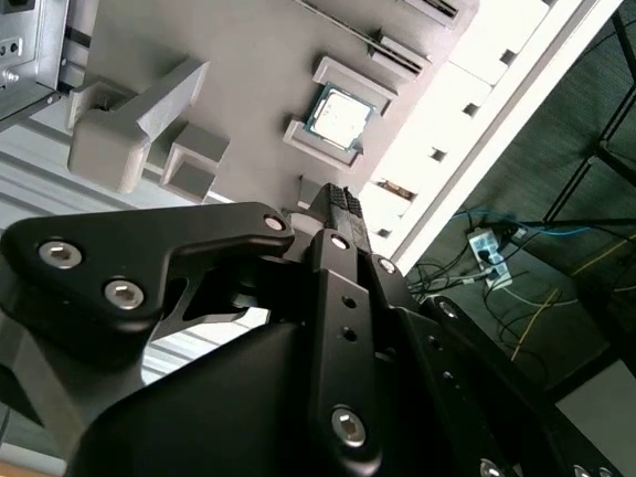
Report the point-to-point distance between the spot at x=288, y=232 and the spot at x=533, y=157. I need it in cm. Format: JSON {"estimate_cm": 127.2}
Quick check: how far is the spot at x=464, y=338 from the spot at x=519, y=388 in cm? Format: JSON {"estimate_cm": 1.7}
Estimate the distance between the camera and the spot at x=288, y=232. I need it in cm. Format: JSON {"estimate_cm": 11.8}
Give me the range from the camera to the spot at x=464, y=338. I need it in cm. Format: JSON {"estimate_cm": 11.1}
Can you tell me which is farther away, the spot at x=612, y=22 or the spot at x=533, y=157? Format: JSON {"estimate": "spot at x=533, y=157"}
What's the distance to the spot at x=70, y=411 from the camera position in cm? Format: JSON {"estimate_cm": 6.3}
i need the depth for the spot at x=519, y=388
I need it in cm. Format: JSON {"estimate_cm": 10.0}
